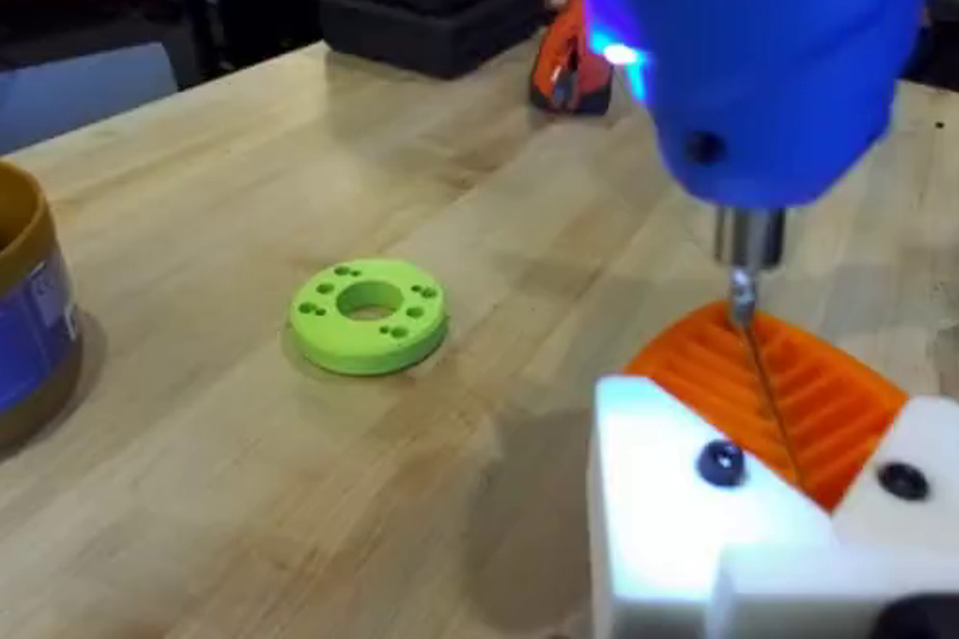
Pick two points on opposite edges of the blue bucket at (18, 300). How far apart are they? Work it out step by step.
Real span ≈ 13.4 cm
Opposite edges: (18, 168), (18, 445)
Apparent span = 445 − 168 = 277 px
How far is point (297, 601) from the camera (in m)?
0.29
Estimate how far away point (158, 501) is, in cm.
31.6
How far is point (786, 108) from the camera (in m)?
0.10
